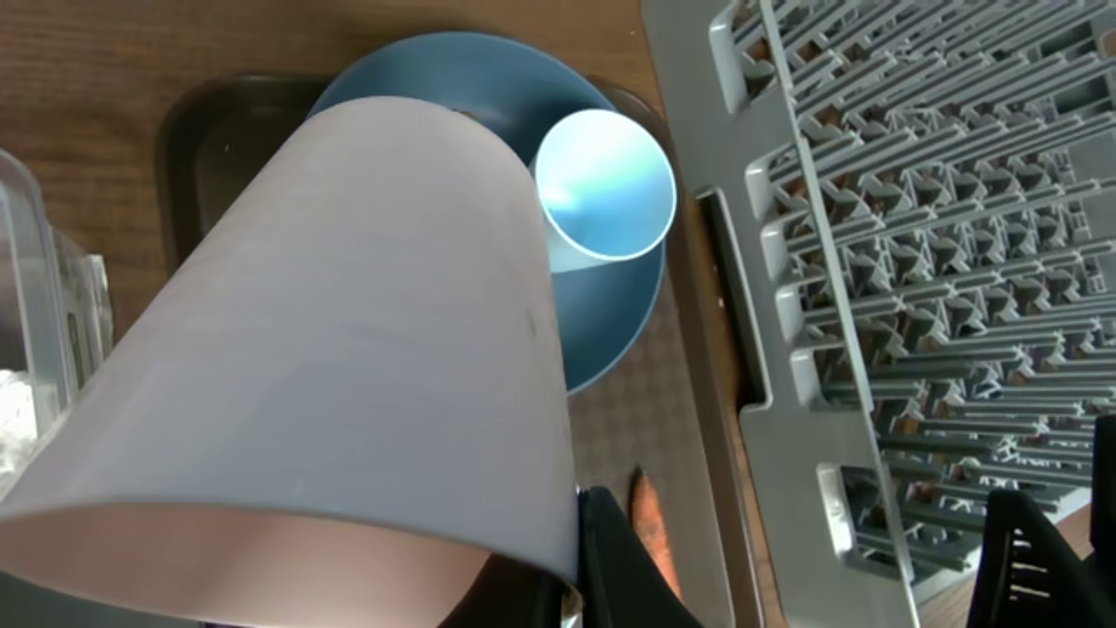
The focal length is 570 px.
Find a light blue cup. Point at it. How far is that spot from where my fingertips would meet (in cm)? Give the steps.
Where the fingertips would meet: pixel (556, 515), depth: about 9.5 cm
Light blue cup: pixel (602, 173), depth: about 30.8 cm
Ahead = object depth - fingertip depth = 30.8 - 9.5 = 21.3 cm
Right of the fingertips: about 2.3 cm
Down from the fingertips: about -11.0 cm
Distance = sqrt(ahead^2 + right^2 + down^2) = sqrt(21.3^2 + 2.3^2 + (-11.0)^2) = 24.1 cm
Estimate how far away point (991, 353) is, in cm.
41.1
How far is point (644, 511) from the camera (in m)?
0.34
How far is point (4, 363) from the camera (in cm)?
24.2
